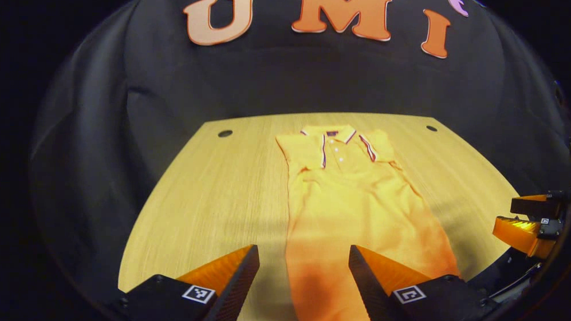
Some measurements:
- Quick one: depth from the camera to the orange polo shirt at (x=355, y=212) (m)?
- ~0.309 meters
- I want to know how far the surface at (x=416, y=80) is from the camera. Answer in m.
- ~0.559 meters
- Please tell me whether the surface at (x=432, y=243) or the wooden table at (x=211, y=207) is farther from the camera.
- the wooden table at (x=211, y=207)
